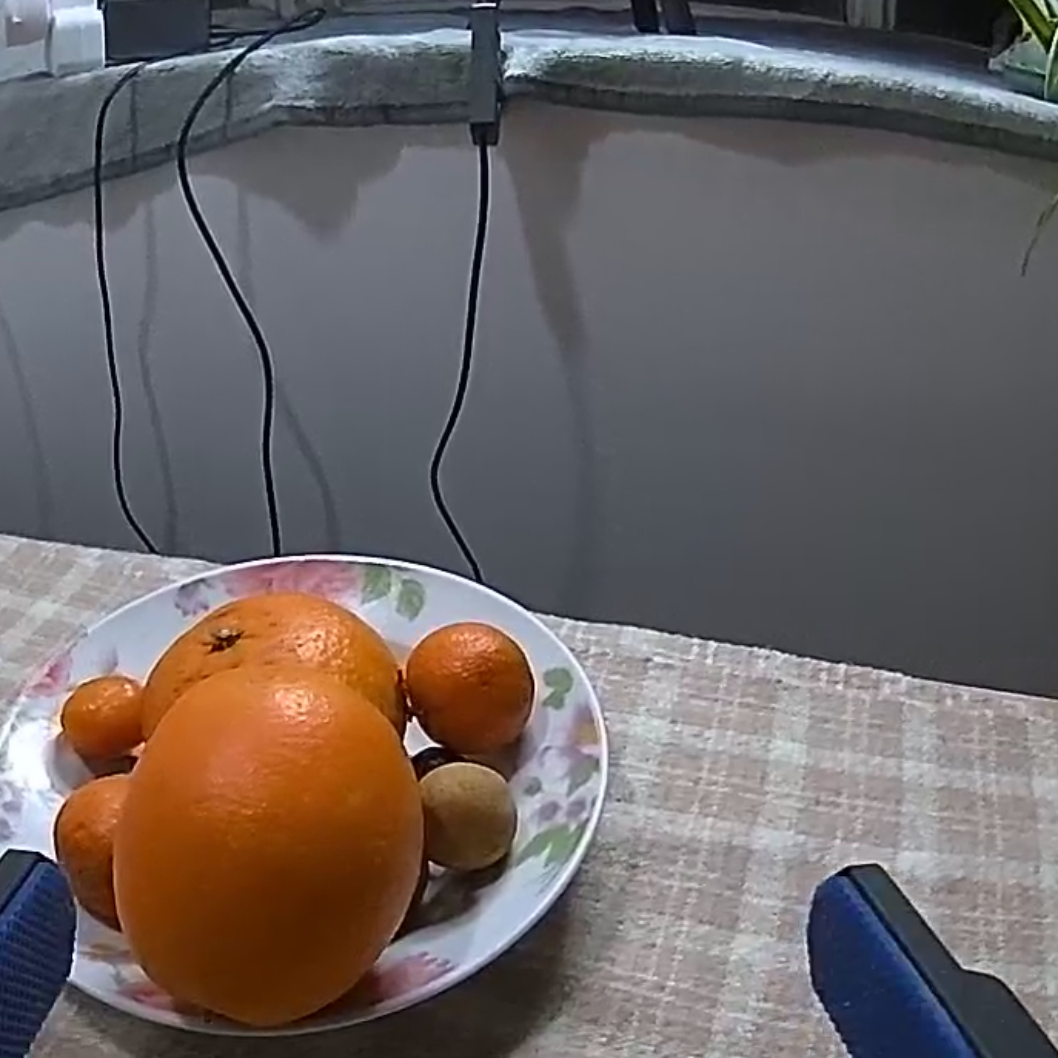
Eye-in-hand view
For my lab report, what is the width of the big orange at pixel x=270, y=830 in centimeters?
6.1 cm
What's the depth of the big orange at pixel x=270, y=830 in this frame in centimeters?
17.0 cm
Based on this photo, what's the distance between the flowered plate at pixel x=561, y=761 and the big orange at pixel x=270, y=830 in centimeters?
10.7 cm
